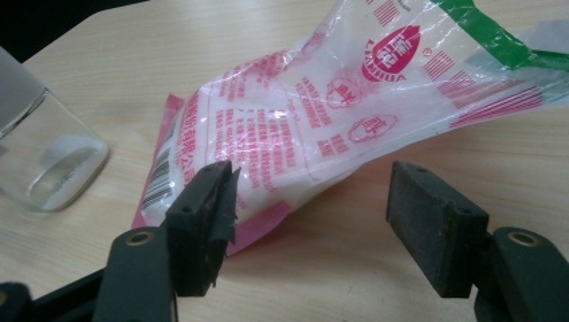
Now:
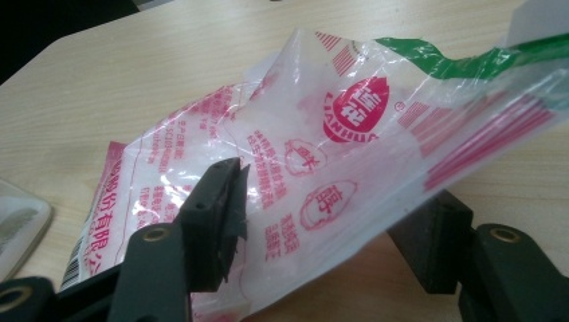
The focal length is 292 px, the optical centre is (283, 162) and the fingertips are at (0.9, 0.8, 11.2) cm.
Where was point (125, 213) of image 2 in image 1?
[206, 129]
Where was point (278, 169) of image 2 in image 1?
[321, 106]
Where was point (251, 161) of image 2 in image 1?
[299, 102]
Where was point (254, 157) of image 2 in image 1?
[301, 99]
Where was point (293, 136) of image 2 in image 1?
[334, 78]
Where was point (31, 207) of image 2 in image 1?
[91, 146]
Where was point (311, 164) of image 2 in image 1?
[348, 100]
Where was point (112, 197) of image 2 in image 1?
[193, 119]
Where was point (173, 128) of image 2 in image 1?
[238, 77]
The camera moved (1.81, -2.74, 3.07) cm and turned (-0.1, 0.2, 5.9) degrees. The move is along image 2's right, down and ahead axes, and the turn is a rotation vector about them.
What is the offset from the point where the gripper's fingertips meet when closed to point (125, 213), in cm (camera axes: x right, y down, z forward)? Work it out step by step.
In image 1: (206, 129)
Lens distortion: small
Without the rotation = (206, 129) rotated by (0.1, -0.2, -5.9) degrees = (202, 137)
Disparity in x = 202 − 125 = 77 px
Pixels from centre = 202 − 283 = -81 px
Depth = (focal length × move right − pixels from centre × move ahead) / disparity = (292 × 1.81 − (-81) × 3.07) / 77 = (528.52 − (-248.67)) / 77 = 777.19 / 77 = 10.1 cm
Right of the camera = (x − centre x) × depth / focal length = (125 − 283) × 10.1 / 292 = -5.5 cm
Down from the camera = (y − centre y) × depth / focal length = (213 − 162) × 10.1 / 292 = 1.8 cm
Offset = (right, down, depth) − fingertips = (-5.5, 1.8, 10.1) − (0.9, 0.8, 11.2) = (-6.4, 1.0, -1.1) cm
Between the fingers? no
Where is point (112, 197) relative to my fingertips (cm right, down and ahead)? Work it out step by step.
In image 1: (193, 119)
Lens distortion: small
Without the rotation = (193, 119) rotated by (0.1, -0.2, -5.9) degrees = (188, 128)
Disparity in x = 188 − 112 = 76 px
Pixels from centre = 188 − 283 = -95 px
Depth = (focal length × move right − pixels from centre × move ahead) / disparity = (292 × 1.81 − (-95) × 3.07) / 76 = (528.52 − (-291.65)) / 76 = 820.17 / 76 = 10.8 cm
Right of the camera = (x − centre x) × depth / focal length = (112 − 283) × 10.8 / 292 = -6.3 cm
Down from the camera = (y − centre y) × depth / focal length = (197 − 162) × 10.8 / 292 = 1.3 cm
Offset = (right, down, depth) − fingertips = (-6.3, 1.3, 10.8) − (0.9, 0.8, 11.2) = (-7.2, 0.5, -0.4) cm
Between the fingers? no
